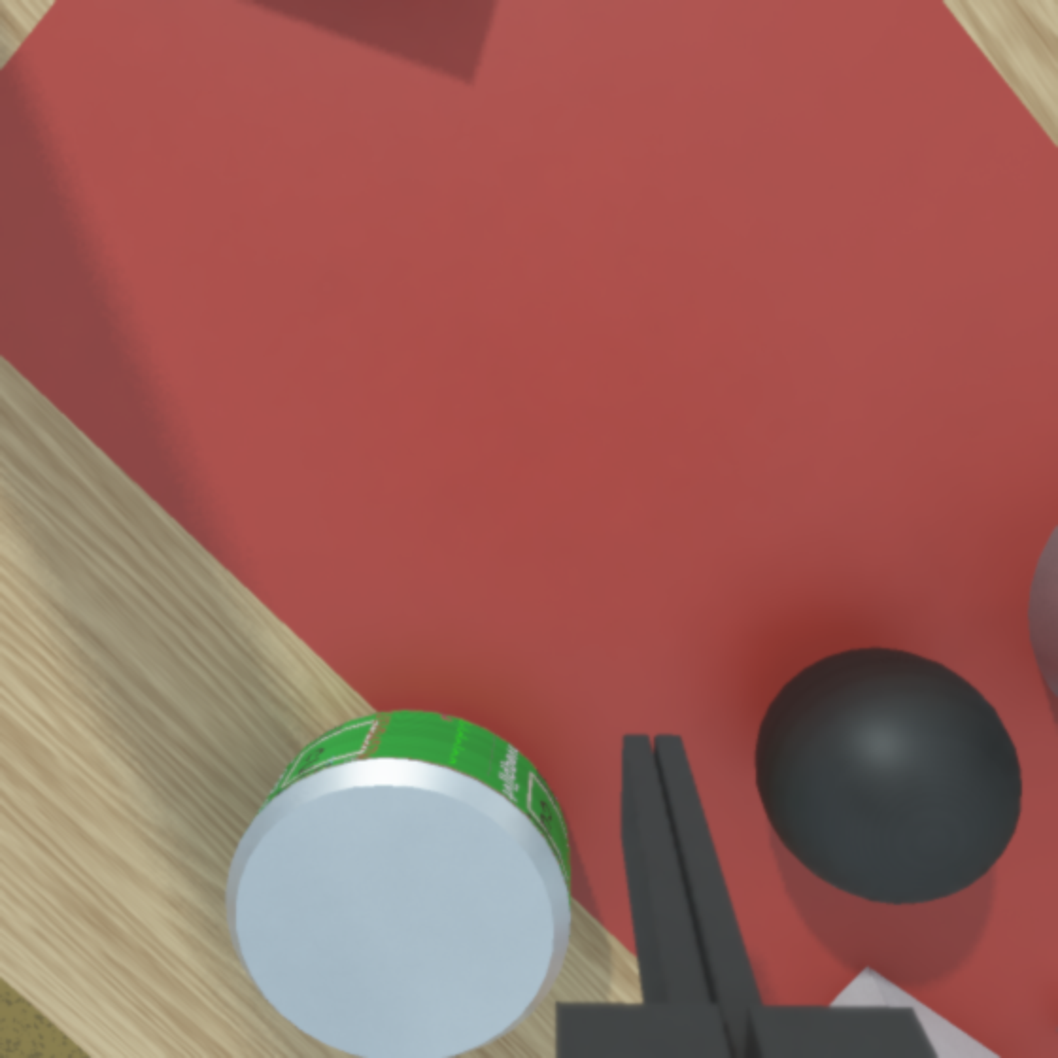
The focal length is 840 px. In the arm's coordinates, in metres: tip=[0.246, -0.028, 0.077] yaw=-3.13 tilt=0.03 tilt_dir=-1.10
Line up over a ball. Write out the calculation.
Ball: pixel (888, 775)
Spot straight below the gripper: (616, 615)
Offset right in the image ≈ 0.052 m
Offset up in the image ≈ -0.016 m
Image right, in the arm's axes = (cos(yaw), sin(yaw)) = (cos(-3.13), sin(-3.13)) = (-1.000, -0.012)
Image up, in the arm's axes = (-sin(yaw), cos(yaw)) = (0.012, -1.000)
Move = offset right * image right + offset up * image up = 0.052 * (-1.000, -0.012) + (-0.016) * (0.012, -1.000) = (-0.052, 0.015) m
Target = tip + move = (0.246, -0.028) + (-0.052, 0.015) = (0.194, -0.013) m
Length of the move = sqrt((-0.052)^2 + 0.015^2) = 0.054 m
Lined up already (within 0.02 m)? 0.054 >= 0.02, so no
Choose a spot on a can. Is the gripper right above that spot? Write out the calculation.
Can: pixel (405, 887)
Spot straight below the gripper: (616, 615)
Offset right in the image ≈ -0.051 m
Offset up in the image ≈ -0.056 m
Image right, in the arm's axes = (cos(yaw), sin(yaw)) = (cos(-3.13), sin(-3.13)) = (-1.000, -0.012)
Image up, in the arm's axes = (-sin(yaw), cos(yaw)) = (0.012, -1.000)
Move = offset right * image right + offset up * image up = -0.051 * (-1.000, -0.012) + (-0.056) * (0.012, -1.000) = (0.050, 0.057) m
Target = tip + move = (0.246, -0.028) + (0.050, 0.057) = (0.296, 0.029) m
Length of the move = sqrt(0.050^2 + 0.057^2) = 0.076 m
Lined up (within 0.02 m)? 0.076 >= 0.02, so no
